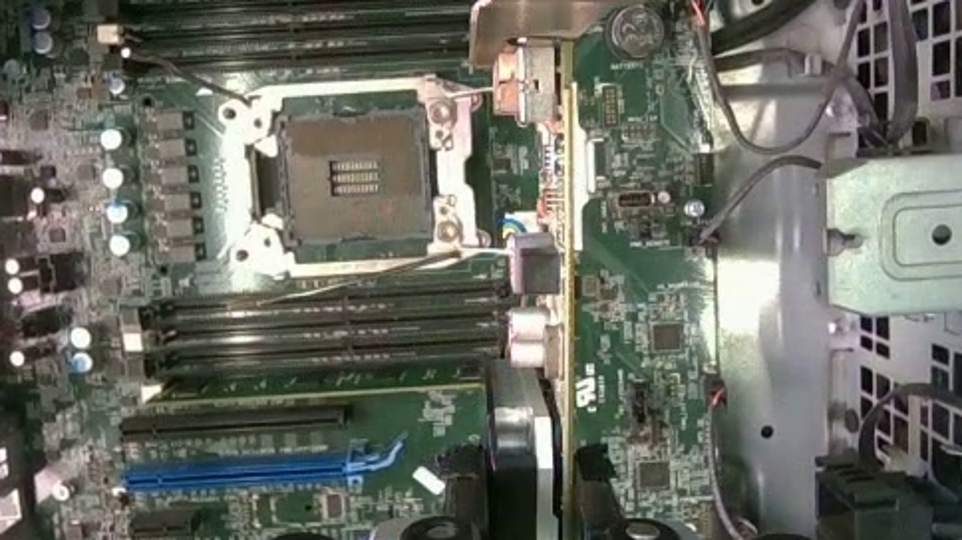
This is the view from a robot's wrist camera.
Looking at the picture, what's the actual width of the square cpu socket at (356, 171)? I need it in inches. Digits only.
2.2
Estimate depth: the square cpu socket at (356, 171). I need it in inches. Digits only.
12.2
